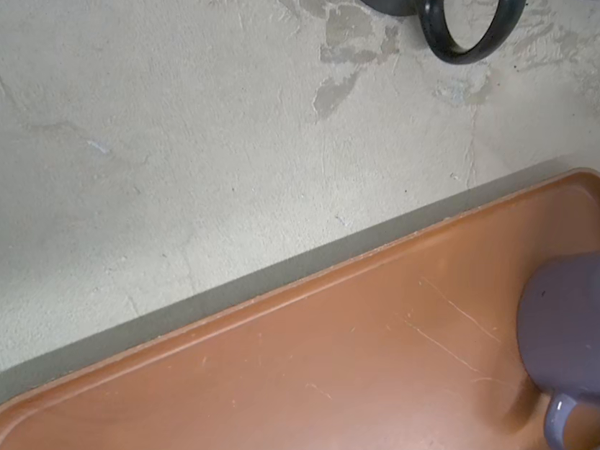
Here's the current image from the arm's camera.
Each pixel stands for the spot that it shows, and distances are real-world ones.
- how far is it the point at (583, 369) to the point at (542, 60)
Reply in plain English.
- In the real scene, the point at (583, 369) and the point at (542, 60) are separated by 7.4 inches, point to point.
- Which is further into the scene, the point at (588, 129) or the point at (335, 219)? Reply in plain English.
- From the camera's viewpoint, the farther of the point at (588, 129) and the point at (335, 219) is the point at (588, 129).
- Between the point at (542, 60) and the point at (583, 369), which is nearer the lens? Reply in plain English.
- Comparing the point at (583, 369) with the point at (542, 60), the nearer to the camera is the point at (583, 369).
